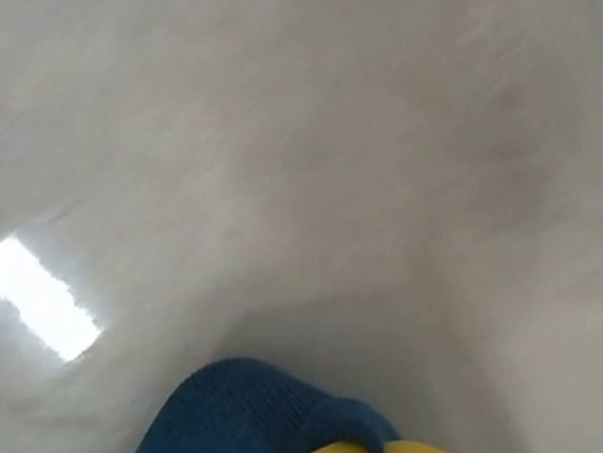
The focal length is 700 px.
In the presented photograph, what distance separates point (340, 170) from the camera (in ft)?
0.349

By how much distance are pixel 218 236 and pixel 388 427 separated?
0.039m

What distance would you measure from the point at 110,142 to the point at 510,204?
0.203 ft

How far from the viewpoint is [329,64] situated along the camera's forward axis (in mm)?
102

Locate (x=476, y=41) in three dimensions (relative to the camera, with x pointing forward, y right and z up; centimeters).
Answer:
(9.9, 2.5, 2.7)

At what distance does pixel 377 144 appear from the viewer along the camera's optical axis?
4.12 inches

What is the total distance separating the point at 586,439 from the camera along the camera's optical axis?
0.115 meters

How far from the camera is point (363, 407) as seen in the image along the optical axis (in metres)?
0.111

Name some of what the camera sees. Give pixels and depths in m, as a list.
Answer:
- navy t-shirt (244, 409): 0.113 m

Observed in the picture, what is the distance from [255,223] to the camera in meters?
0.110

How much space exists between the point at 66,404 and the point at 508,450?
7.6 centimetres

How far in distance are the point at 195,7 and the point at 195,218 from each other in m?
0.032

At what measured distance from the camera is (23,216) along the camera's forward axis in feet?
0.373

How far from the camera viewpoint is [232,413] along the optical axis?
0.114m

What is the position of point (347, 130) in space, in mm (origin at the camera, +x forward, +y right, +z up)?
(104, 7, 15)
